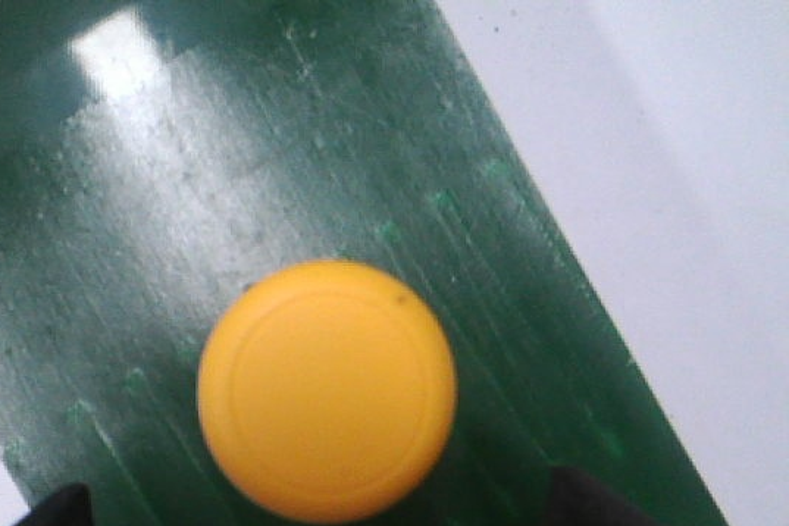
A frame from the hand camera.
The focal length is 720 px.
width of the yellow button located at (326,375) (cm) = 4.0
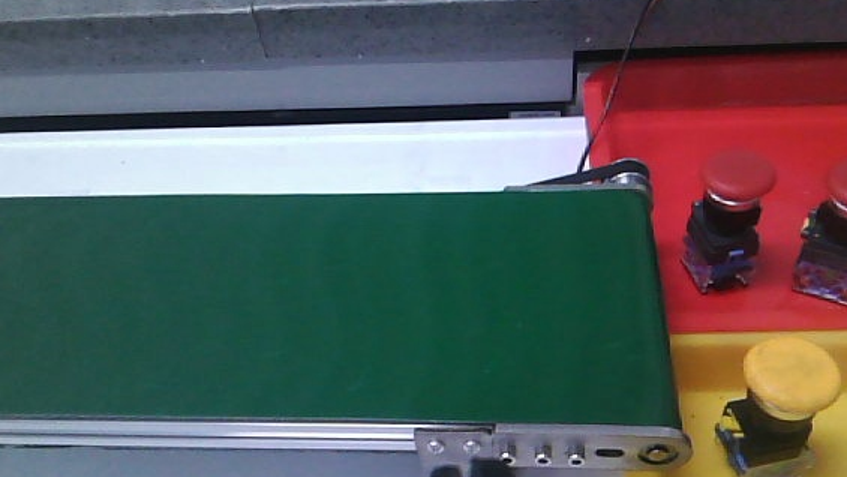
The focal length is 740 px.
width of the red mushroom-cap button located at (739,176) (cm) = 3.6
